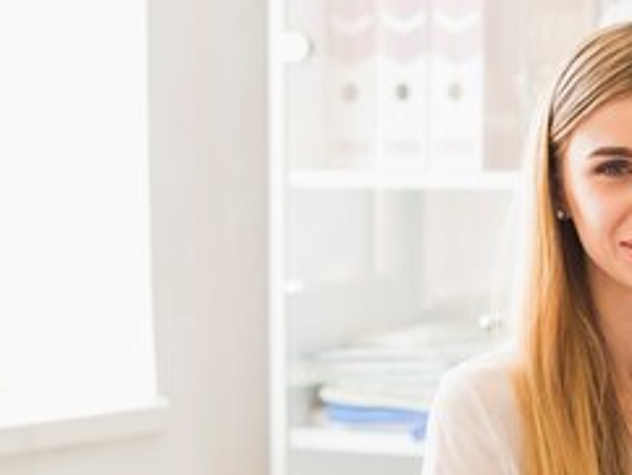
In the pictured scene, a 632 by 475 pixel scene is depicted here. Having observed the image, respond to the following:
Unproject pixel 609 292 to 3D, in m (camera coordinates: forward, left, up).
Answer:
(1.94, -0.26, -0.05)

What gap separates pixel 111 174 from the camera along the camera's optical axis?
3.06 metres

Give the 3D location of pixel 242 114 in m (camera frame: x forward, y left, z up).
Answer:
(3.23, 0.11, 0.18)

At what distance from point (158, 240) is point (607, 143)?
1.28 meters

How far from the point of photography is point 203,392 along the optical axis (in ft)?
10.4

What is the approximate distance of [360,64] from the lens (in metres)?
3.25

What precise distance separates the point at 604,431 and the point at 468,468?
4.9 inches

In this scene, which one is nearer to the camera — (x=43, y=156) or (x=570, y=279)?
(x=570, y=279)

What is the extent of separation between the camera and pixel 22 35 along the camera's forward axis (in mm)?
3083

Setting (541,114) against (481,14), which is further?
(481,14)

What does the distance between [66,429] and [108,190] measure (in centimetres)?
36

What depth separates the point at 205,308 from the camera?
3.16 meters

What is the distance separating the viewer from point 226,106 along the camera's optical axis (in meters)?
3.20

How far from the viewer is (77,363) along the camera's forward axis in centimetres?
309

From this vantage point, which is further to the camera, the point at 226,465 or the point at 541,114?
the point at 226,465

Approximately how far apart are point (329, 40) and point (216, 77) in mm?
188

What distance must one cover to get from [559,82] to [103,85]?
1240 millimetres

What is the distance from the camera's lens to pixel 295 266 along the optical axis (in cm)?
318

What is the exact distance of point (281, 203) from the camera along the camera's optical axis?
10.4 ft

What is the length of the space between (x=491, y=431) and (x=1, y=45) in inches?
56.0

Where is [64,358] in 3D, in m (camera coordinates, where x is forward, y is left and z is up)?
(3.09, 0.34, -0.17)
